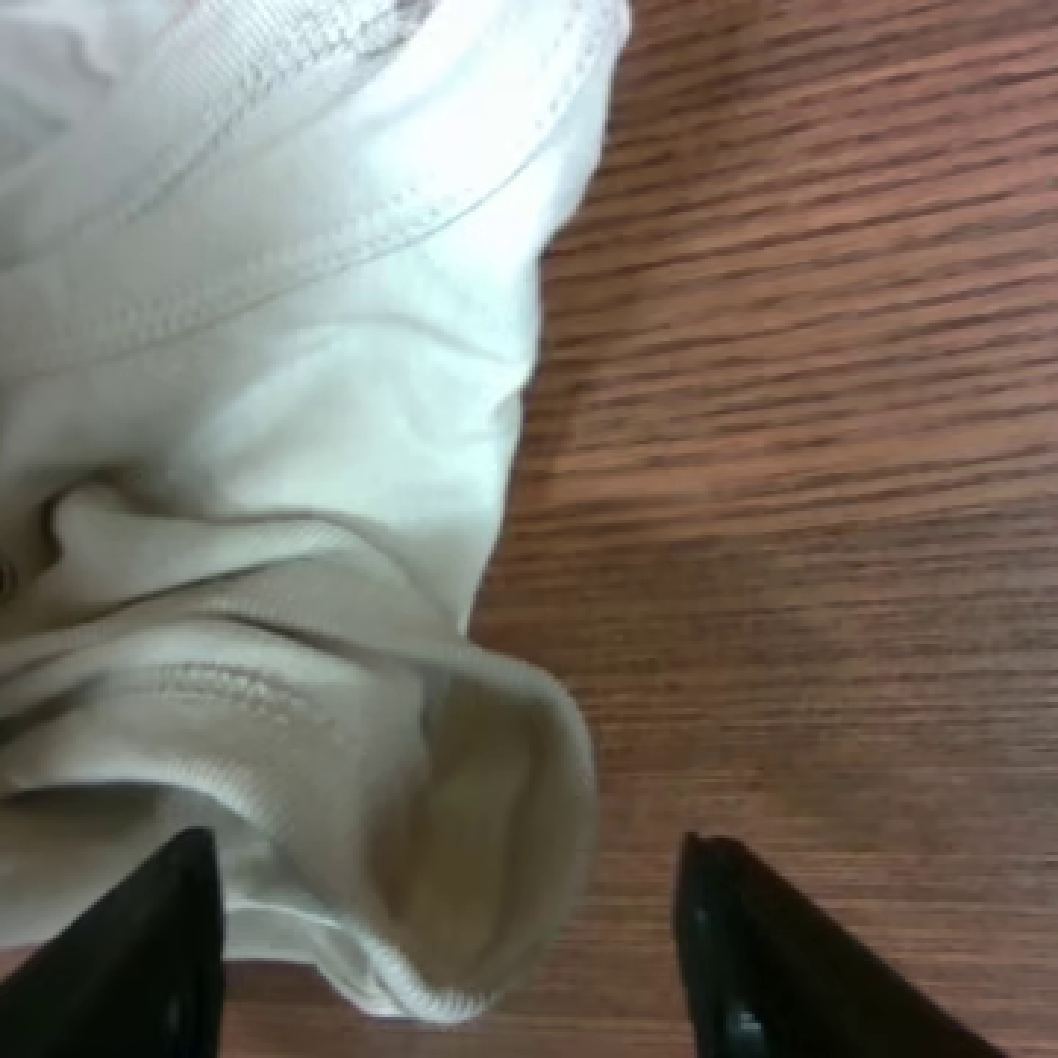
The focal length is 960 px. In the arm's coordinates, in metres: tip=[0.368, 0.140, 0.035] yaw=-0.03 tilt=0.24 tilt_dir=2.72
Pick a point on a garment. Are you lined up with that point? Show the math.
Garment: at (42, 336)
Going straight down, the gripper lands at: (514, 750)
Error right in the picture: about -0.064 m
Error up in the picture: about 0.047 m
Picture right, in the arm's axes = (cos(yaw), sin(yaw)) = (cos(-0.03), sin(-0.03)) = (1.000, -0.030)
Picture up, in the arm's axes = (-sin(yaw), cos(yaw)) = (0.030, 1.000)
Move = error right * picture right + error up * picture up = -0.064 * (1.000, -0.030) + 0.047 * (0.030, 1.000) = (-0.063, 0.049) m
Target = tip + move = (0.368, 0.140) + (-0.063, 0.049) = (0.305, 0.189) m
Length of the move = sqrt((-0.063)^2 + 0.049^2) = 0.080 m
Lined up (within 0.02 m)? 0.080 >= 0.02, so no
